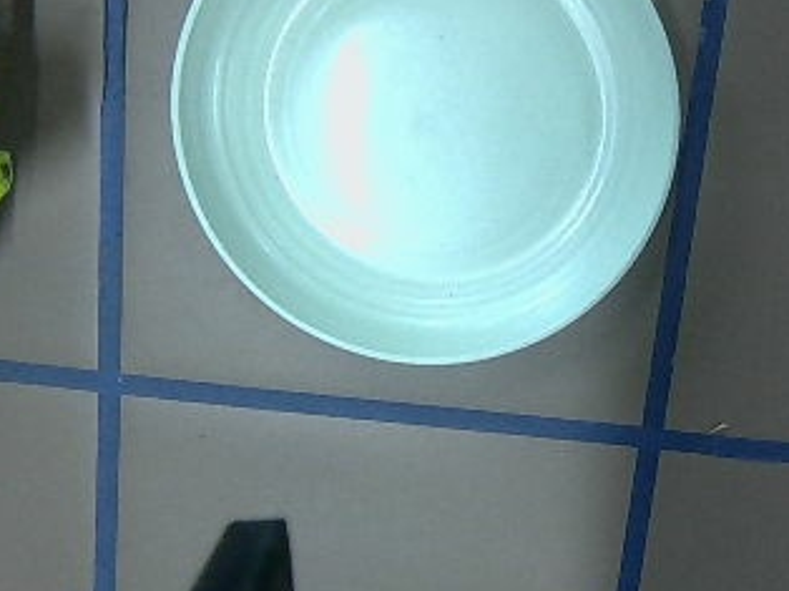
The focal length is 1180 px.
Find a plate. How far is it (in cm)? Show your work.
Pixel: (425, 91)
Edges: (172, 111), (677, 111)
Apparent size = 677 - 172 = 505 px
Physical size: about 19.5 cm
Depth = focal length * physical size / apparent size = 1180 * 19.5 / 505 = 45.6 cm
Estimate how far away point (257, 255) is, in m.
0.473
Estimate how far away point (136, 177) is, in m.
0.485
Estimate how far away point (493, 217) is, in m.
0.483
